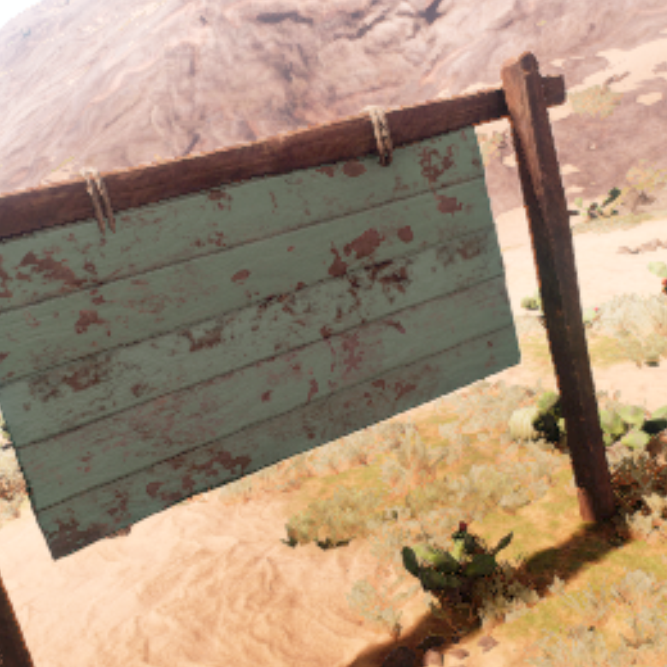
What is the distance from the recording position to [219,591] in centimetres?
437

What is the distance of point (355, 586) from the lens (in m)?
4.07

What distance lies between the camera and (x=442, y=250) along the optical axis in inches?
148

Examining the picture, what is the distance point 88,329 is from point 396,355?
1381 mm

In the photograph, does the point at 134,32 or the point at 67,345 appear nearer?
the point at 67,345

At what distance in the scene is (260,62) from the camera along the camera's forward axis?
25.9 m

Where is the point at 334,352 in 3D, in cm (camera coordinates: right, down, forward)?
(-1, 9, 348)

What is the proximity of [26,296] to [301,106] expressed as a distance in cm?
2353

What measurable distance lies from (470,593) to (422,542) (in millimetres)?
538

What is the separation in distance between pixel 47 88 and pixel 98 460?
3382 centimetres

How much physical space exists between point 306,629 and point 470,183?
2.20m

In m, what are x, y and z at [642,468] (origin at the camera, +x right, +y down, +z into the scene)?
(1.65, 0.73, 4.56)

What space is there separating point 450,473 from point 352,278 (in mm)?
2169

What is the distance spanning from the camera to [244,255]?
10.6 ft

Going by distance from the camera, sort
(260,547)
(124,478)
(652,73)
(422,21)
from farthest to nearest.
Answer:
1. (422,21)
2. (652,73)
3. (260,547)
4. (124,478)

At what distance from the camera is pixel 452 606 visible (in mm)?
3698

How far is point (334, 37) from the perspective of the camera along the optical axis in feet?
86.1

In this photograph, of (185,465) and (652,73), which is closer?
(185,465)

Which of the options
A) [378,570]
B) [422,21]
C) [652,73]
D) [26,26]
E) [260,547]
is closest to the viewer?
[378,570]

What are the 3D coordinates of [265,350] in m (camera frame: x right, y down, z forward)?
(-0.29, 0.07, 3.30)

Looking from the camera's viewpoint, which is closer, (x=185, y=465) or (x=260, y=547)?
(x=185, y=465)

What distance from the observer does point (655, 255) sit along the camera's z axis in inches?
429

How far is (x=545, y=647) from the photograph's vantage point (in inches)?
126
